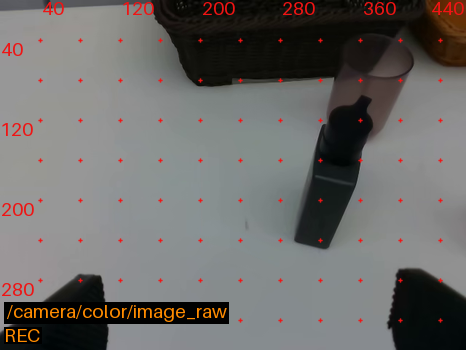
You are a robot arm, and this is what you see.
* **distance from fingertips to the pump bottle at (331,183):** 9 inches
